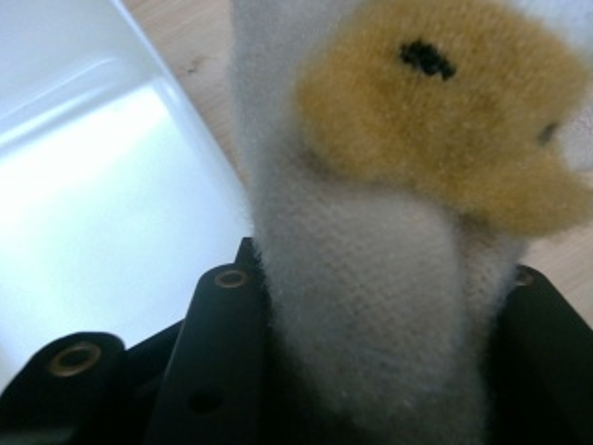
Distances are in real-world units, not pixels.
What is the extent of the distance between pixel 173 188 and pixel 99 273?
7.3 cm

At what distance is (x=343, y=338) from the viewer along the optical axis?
6.4 cm

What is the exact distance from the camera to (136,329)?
26.9cm

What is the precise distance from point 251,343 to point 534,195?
2.08 inches

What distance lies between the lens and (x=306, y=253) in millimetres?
67

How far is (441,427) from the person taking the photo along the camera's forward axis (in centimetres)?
6.4

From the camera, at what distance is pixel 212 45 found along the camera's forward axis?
0.28 meters

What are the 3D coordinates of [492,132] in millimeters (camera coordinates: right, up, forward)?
(32, 15, 63)

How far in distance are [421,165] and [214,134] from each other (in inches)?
9.17

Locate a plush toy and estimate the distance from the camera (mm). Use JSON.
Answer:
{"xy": [412, 186], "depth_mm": 66}

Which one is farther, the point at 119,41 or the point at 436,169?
the point at 119,41

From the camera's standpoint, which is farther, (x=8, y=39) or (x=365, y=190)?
(x=8, y=39)

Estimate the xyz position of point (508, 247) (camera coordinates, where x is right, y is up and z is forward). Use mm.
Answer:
(37, -4, 68)

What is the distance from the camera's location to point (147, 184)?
0.27 meters

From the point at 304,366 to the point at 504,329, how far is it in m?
0.04

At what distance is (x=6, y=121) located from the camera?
26.5 centimetres

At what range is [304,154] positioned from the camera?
67 mm
